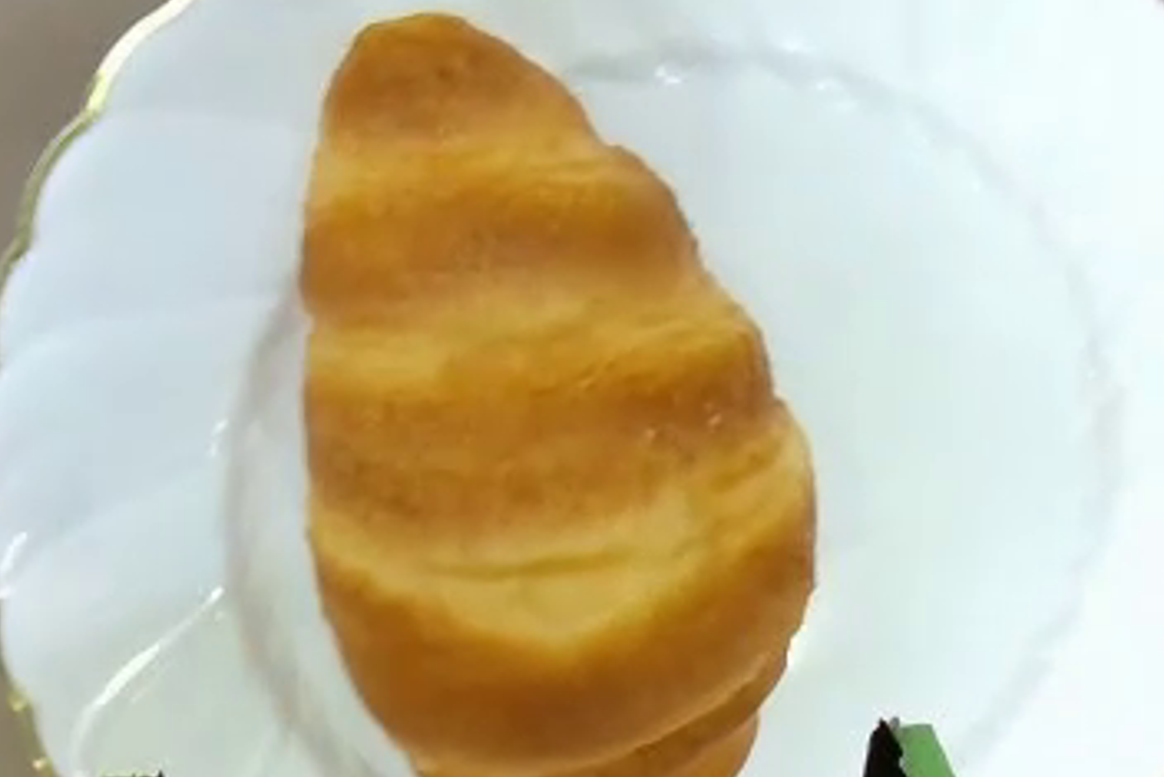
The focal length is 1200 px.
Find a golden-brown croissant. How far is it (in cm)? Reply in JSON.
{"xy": [543, 494], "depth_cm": 13.9}
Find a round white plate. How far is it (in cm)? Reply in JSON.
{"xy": [1086, 243], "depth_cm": 16.4}
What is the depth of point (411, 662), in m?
0.148
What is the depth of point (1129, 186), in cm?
15.9
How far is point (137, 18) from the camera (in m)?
0.164
